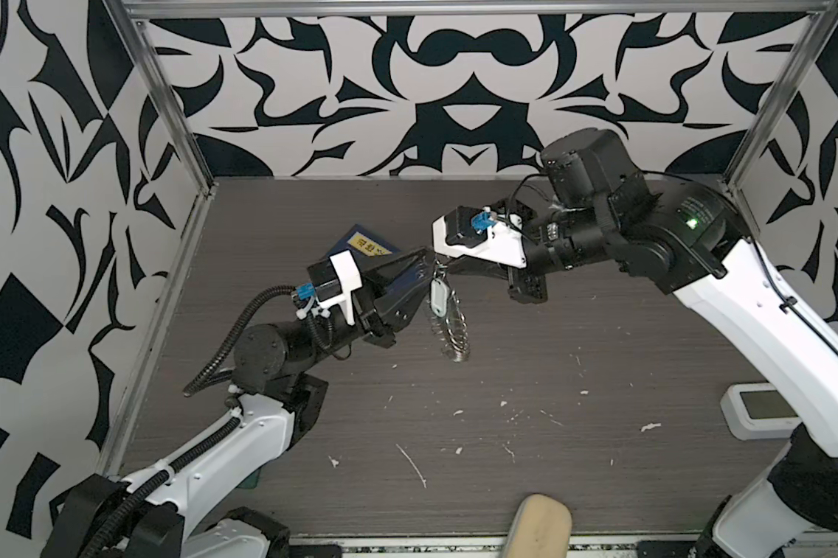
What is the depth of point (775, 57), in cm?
104.2
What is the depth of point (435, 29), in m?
1.010
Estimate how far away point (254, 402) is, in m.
0.596
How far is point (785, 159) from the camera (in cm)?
110.7
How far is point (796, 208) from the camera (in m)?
1.076
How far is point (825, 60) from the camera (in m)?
1.007
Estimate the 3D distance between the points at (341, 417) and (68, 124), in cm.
60.7
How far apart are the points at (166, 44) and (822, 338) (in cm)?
107.6
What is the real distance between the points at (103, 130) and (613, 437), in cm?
95.9
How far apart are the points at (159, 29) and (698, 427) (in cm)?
113.9
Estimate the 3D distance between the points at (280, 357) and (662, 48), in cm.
88.0
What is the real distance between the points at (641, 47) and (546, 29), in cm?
18.4
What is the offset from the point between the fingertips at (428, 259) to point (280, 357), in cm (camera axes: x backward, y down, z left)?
8.0, 9.4, 14.4
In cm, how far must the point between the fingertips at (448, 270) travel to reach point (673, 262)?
25.3
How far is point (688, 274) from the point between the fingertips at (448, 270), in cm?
26.0
